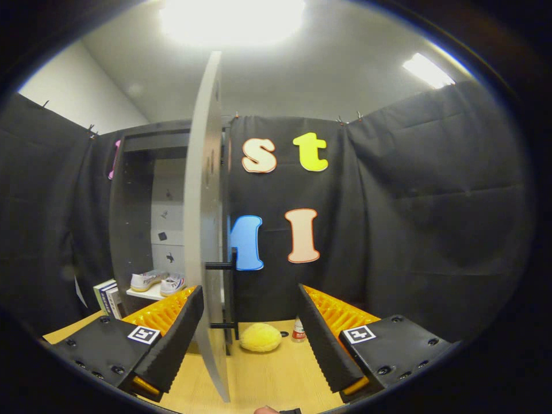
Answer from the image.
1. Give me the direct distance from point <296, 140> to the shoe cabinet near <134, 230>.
It comes to 34.4 inches.
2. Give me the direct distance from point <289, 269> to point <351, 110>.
It comes to 77.7 inches.
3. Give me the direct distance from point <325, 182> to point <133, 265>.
It comes to 36.4 inches.
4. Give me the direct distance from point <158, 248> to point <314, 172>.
It comes to 32.6 inches.
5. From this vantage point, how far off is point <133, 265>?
It's roughly 19.8 inches from the lens.
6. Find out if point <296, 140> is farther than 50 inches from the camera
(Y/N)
N
